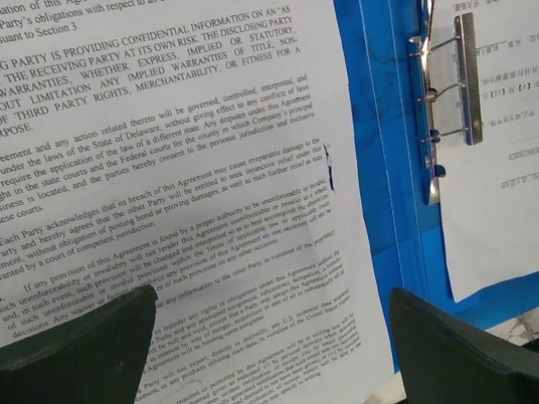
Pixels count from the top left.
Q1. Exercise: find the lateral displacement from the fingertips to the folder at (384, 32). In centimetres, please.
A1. 5.9cm to the right.

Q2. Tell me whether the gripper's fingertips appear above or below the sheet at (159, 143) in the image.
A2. Below.

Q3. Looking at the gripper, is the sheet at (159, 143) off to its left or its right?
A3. Left.

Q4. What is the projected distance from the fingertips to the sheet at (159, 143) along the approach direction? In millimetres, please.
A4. About 70mm.

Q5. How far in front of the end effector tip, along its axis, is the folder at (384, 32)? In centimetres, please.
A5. About 14.5cm.

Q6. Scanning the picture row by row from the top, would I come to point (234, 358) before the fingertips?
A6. No.

